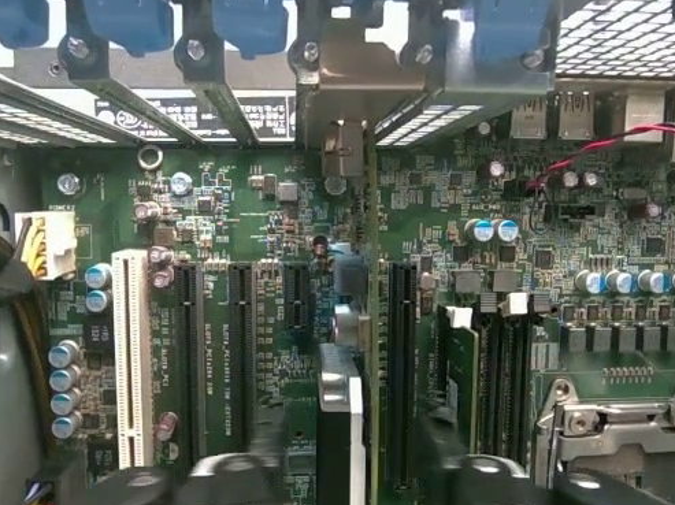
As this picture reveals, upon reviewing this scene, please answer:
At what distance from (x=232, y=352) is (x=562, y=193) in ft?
0.470

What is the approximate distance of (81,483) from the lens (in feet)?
0.653

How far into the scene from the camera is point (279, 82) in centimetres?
20.4

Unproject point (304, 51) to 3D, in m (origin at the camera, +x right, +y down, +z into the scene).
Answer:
(-0.006, -0.036, 0.097)

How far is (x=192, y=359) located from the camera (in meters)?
0.206

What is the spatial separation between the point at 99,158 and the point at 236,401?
0.350 ft

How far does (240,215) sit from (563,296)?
132 mm

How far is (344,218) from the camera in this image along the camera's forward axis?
8.22 inches

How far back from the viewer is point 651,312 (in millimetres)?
220

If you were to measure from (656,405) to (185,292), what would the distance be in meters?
0.195

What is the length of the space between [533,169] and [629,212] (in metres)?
0.043

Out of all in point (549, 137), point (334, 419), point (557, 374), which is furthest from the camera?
point (557, 374)

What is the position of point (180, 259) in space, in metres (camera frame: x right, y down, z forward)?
(-0.060, 0.003, 0.204)

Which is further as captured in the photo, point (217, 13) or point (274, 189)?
point (274, 189)

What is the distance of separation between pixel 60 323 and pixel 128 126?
0.261 feet

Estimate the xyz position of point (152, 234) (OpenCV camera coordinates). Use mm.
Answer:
(-70, -7, 203)

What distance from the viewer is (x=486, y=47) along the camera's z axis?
9.3 cm

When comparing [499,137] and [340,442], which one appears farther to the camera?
[499,137]

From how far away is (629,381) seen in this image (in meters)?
0.223

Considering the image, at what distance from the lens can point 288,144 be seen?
0.658 feet

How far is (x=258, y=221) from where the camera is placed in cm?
20.6

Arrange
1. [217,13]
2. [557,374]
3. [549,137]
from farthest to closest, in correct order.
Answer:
[557,374]
[549,137]
[217,13]

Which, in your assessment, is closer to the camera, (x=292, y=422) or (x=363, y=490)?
(x=363, y=490)
